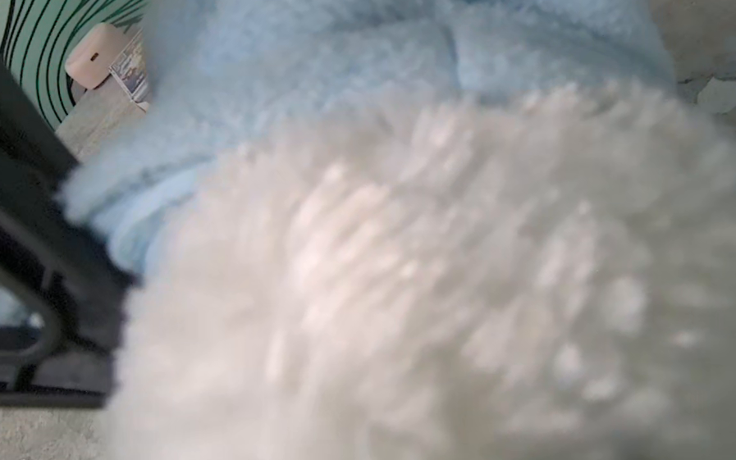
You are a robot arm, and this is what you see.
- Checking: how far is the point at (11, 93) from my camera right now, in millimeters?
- 90 mm
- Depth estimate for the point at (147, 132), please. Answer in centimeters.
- 6.8 cm
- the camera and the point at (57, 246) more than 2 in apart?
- yes
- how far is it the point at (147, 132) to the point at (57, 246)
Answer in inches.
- 0.9 in
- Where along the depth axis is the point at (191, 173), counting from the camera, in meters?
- 0.063 m
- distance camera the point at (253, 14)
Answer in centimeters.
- 6.9 cm
